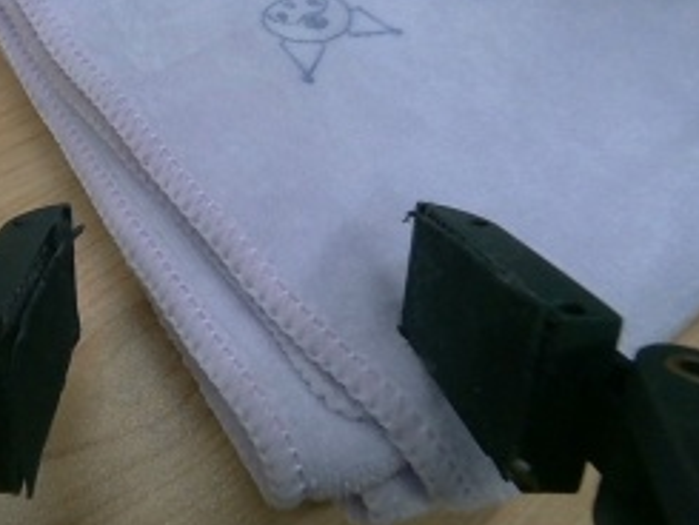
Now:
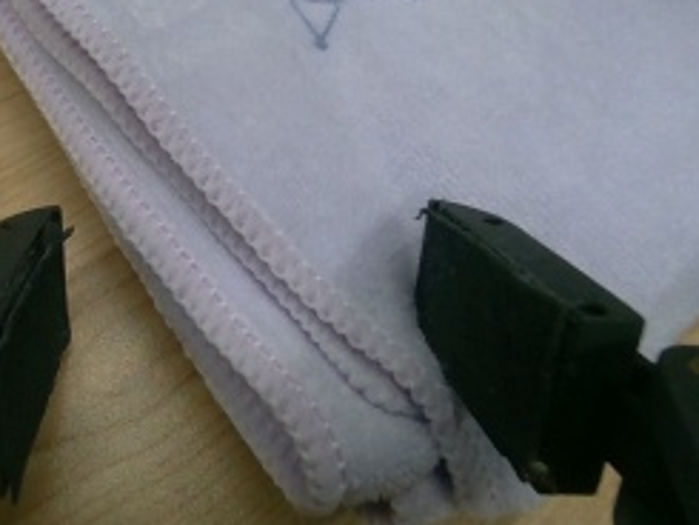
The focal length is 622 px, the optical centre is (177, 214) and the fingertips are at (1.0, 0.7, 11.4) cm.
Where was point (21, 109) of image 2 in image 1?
[45, 148]
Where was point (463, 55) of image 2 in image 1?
[440, 87]
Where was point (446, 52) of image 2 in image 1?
[424, 85]
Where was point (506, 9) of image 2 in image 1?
[482, 44]
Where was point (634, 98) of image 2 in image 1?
[602, 123]
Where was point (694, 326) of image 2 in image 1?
[680, 333]
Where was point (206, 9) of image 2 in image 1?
[200, 53]
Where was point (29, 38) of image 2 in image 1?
[49, 86]
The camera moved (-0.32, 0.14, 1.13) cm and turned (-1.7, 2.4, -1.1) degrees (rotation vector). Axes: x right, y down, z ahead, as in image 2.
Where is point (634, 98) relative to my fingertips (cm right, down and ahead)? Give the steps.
In image 1: (602, 123)
Lens distortion: small
Without the rotation = (602, 123) rotated by (1.7, -2.4, 1.1) degrees = (568, 115)
Shift in x = 568 - 634 = -66 px
Pixels from centre = 568 - 177 = 391 px
Depth = (focal length * move right - pixels from centre * move ahead) / shift = (622 * (-0.32) - 391 * 1.13) / (-66) = (-199.04 - 441.83) / (-66) = -640.87 / (-66) = 9.7 cm
Right of the camera = (x - centre x) * depth / focal length = (634 - 177) * 9.7 / 622 = 7.1 cm
Down from the camera = (y - centre y) * depth / focal length = (98 - 214) * 9.7 / 622 = -1.8 cm
From the fingertips = (right, down, depth) - fingertips = (7.1, -1.8, 9.7) - (1.0, 0.7, 11.4) = (6.1, -2.5, -1.7) cm
Would the fingertips close on that exact spot? no
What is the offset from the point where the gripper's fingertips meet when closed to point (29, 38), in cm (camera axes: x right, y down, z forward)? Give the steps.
In image 1: (49, 86)
Lens distortion: small
Without the rotation = (49, 86) rotated by (1.7, -2.4, 1.1) degrees = (23, 63)
Shift in y = 63 - 38 = 25 px
Pixels from centre = 63 - 214 = -151 px
Depth = (focal length * move down - pixels from centre * move ahead) / shift = (622 * 0.14 - (-151) * 1.13) / 25 = (87.08 - (-170.63)) / 25 = 257.71 / 25 = 10.3 cm
Right of the camera = (x - centre x) * depth / focal length = (29 - 177) * 10.3 / 622 = -2.5 cm
Down from the camera = (y - centre y) * depth / focal length = (38 - 214) * 10.3 / 622 = -2.9 cm
From the fingertips = (right, down, depth) - fingertips = (-2.5, -2.9, 10.3) - (1.0, 0.7, 11.4) = (-3.5, -3.6, -1.1) cm
Would the fingertips close on that exact spot? no
